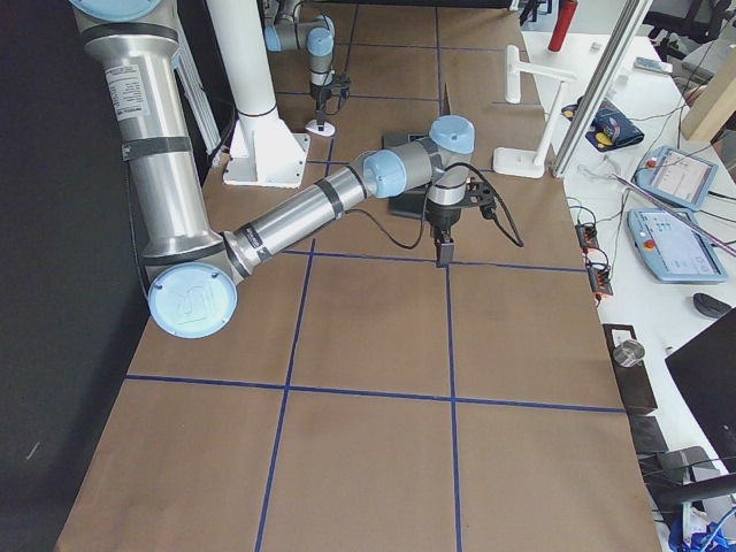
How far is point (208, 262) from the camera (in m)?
0.607
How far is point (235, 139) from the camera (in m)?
1.424
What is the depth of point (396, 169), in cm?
69.2
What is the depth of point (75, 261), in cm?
94.8
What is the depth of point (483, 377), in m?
1.037
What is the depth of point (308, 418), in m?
0.981
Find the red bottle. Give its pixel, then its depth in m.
(565, 18), 2.013 m
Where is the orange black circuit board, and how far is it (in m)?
(587, 234), 1.383 m
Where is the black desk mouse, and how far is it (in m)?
(708, 305), 1.248 m
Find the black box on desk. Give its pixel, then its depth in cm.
(628, 353), 107.9 cm
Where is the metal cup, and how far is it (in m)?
(629, 352), 1.082 m
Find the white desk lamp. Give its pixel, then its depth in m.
(504, 160), 1.455 m
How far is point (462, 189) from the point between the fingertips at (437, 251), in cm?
20.5
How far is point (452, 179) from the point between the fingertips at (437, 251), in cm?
23.8
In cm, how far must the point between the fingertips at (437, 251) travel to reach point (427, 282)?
24.5
